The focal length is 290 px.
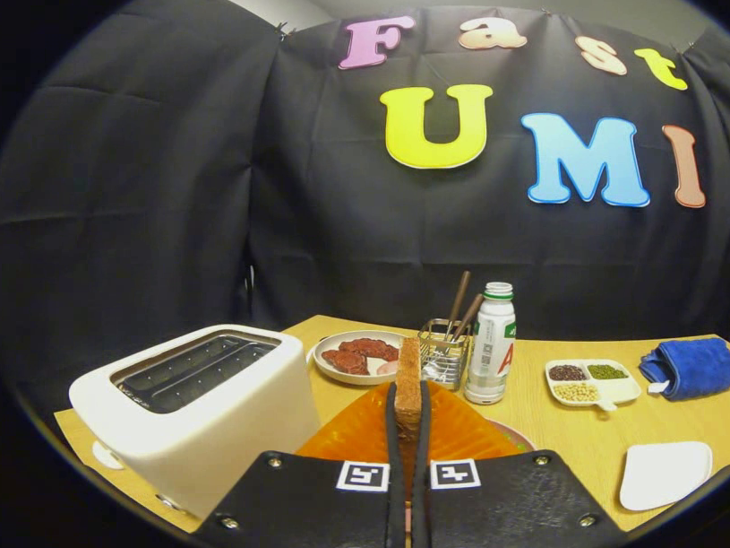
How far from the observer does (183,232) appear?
671mm

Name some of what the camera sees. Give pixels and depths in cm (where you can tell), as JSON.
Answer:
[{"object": "white toaster", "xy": [197, 404], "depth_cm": 13.5}, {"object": "white bottle", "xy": [492, 344], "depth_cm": 33.4}, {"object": "white tray", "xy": [665, 474]}, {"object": "folded blue cloth", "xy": [691, 368]}, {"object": "wire holder", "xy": [446, 355]}, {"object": "orange plate", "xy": [358, 436], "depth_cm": 9.1}]

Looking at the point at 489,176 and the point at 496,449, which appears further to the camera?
the point at 489,176

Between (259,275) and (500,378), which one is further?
(259,275)

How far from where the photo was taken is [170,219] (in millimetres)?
627

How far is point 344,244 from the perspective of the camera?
2.576 feet

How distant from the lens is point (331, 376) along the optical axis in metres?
0.416

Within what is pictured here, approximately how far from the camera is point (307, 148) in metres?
0.786

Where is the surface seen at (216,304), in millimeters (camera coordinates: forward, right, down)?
(793, -459, 109)

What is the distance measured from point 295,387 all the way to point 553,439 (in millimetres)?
306

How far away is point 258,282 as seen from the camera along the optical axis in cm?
92.8

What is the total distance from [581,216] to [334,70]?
3.076 feet

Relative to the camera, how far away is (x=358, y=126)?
0.733 metres

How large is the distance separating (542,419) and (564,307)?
0.439 meters

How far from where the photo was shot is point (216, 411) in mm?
134

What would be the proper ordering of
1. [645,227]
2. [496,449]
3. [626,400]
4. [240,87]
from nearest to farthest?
[496,449], [626,400], [645,227], [240,87]

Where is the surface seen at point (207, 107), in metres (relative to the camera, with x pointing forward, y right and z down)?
(0.631, -0.518, -0.562)

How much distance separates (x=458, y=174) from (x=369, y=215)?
26.2 cm
